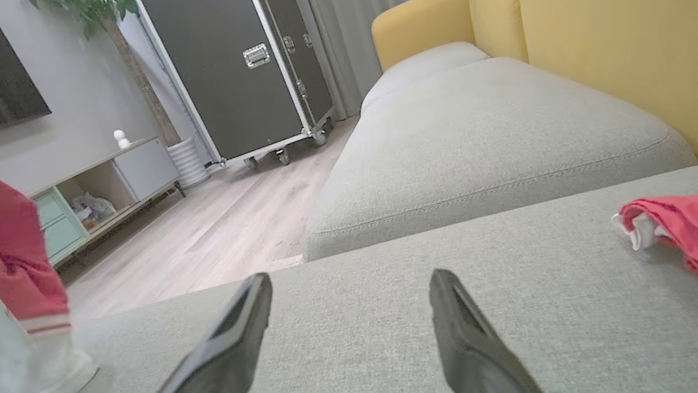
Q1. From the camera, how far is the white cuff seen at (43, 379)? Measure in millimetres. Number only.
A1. 307

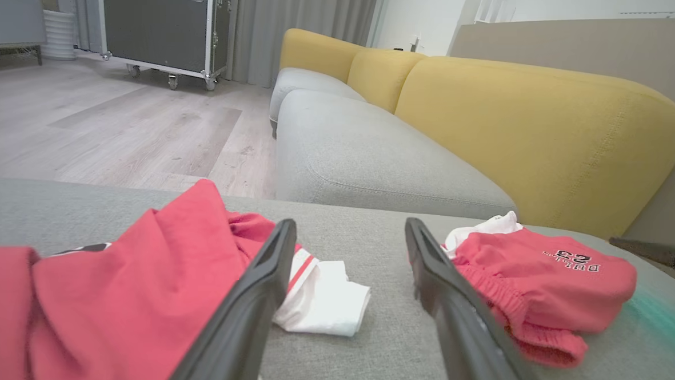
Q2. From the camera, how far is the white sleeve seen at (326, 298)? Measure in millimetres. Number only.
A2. 183

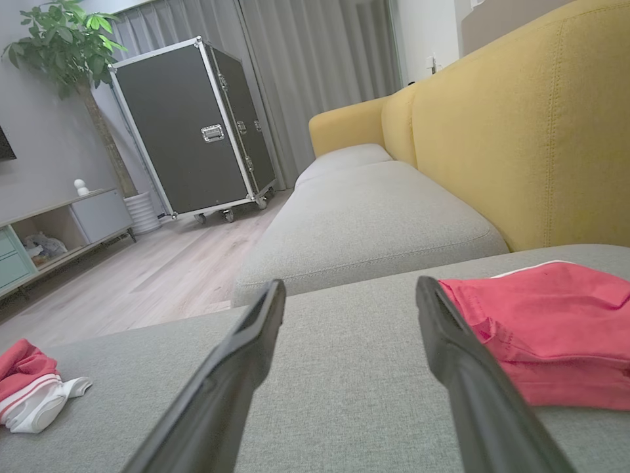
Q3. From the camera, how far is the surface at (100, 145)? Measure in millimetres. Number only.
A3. 3270

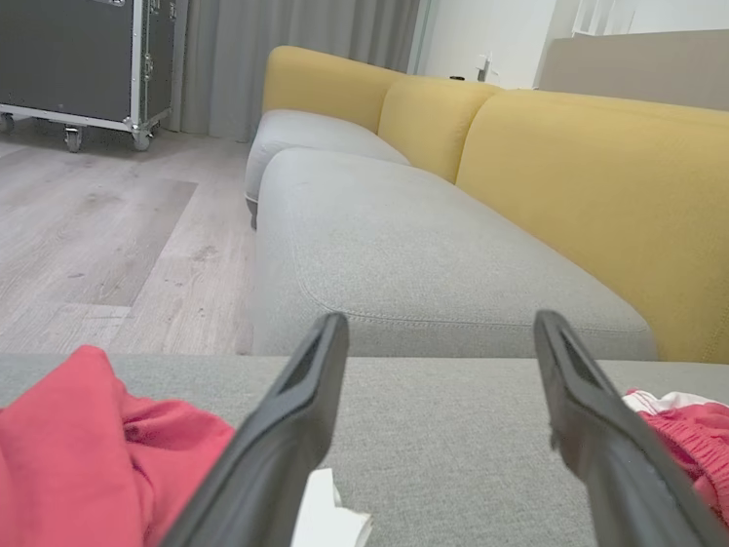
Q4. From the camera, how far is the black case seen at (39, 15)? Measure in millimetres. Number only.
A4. 2047

